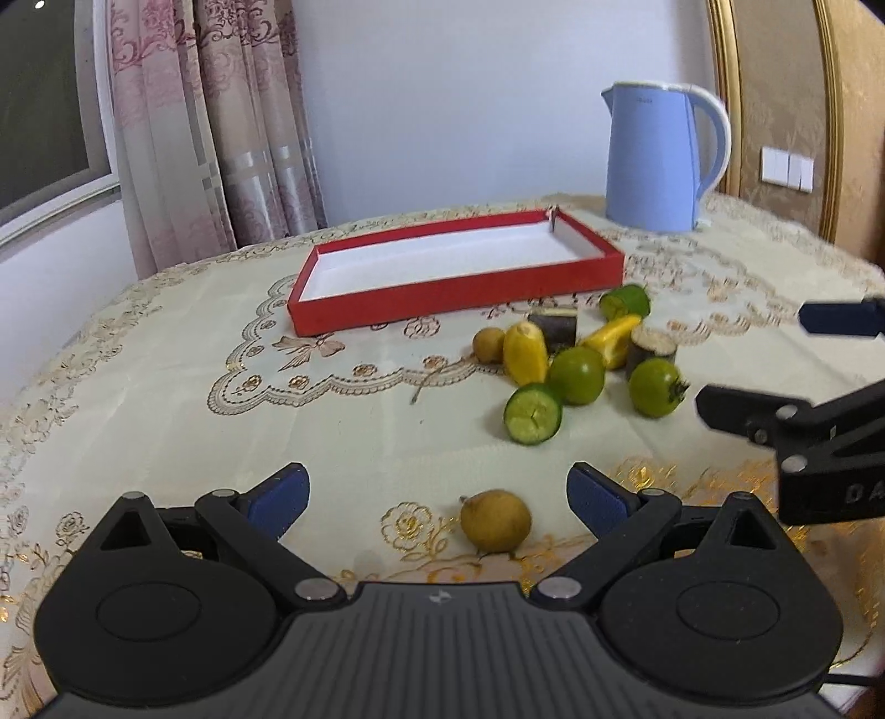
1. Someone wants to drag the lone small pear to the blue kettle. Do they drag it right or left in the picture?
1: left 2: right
2
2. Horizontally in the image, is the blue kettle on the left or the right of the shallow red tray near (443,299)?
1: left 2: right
2
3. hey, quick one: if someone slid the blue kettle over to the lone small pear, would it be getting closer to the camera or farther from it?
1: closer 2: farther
1
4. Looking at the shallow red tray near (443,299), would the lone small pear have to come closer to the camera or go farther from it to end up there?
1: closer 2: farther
2
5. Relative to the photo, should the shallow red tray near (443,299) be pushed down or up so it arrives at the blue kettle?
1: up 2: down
1
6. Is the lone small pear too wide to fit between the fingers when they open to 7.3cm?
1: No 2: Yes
1
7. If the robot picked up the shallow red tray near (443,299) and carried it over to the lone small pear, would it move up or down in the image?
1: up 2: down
2
